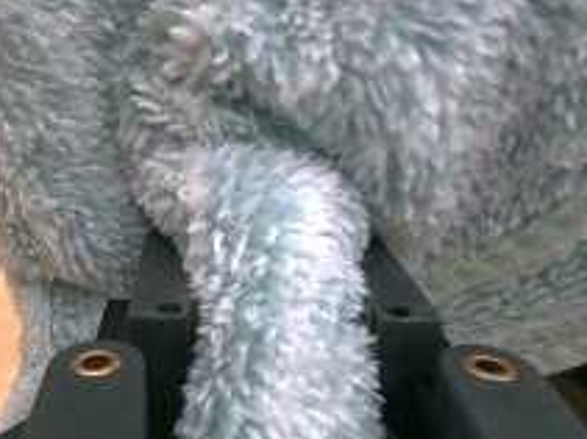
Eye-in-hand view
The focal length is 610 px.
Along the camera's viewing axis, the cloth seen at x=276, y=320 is 0.08 meters out.
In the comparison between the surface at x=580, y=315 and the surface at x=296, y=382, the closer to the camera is the surface at x=296, y=382.
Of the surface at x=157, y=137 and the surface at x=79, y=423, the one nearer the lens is the surface at x=79, y=423.
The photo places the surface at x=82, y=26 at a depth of 0.09 meters.
